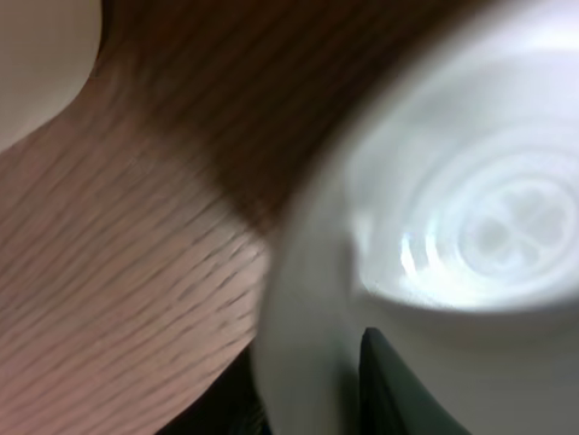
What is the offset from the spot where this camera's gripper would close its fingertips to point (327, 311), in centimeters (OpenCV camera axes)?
(0.4, -0.9, 1.1)

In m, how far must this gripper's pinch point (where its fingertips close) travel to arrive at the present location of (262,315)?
0.026

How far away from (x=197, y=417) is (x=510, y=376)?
94 mm

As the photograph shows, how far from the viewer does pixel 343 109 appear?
0.087m

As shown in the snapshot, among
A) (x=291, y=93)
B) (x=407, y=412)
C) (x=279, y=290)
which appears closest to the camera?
(x=407, y=412)

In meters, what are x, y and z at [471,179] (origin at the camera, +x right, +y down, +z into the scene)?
(0.042, -0.009, 0.088)

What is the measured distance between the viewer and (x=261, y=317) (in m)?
0.116

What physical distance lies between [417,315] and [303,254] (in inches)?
1.44

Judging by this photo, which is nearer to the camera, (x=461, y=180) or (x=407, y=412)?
(x=407, y=412)

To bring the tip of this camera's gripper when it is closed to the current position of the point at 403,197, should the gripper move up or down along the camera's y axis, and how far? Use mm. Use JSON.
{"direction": "up", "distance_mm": 39}

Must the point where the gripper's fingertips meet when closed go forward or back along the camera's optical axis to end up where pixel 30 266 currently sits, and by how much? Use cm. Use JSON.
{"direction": "forward", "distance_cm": 2.0}

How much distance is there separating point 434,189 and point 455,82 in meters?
0.024

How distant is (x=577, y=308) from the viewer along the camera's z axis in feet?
0.334

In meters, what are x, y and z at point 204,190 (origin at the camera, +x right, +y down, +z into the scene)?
(-0.021, -0.007, 0.099)

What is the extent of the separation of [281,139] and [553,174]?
0.064 m

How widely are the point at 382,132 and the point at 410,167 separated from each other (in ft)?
0.035

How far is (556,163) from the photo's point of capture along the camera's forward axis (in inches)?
3.35

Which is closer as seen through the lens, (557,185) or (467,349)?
(557,185)

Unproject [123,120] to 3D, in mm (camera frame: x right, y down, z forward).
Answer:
(-38, -22, 92)

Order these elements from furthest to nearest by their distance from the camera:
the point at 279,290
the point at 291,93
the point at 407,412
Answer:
the point at 279,290 → the point at 291,93 → the point at 407,412

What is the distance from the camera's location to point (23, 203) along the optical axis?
10.5cm

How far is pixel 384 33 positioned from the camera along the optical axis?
0.079 m

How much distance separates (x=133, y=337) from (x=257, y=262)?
0.163 feet

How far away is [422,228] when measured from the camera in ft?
0.311

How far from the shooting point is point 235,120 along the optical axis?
9.0cm

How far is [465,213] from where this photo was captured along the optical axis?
9.2cm

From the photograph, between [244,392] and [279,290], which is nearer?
[244,392]
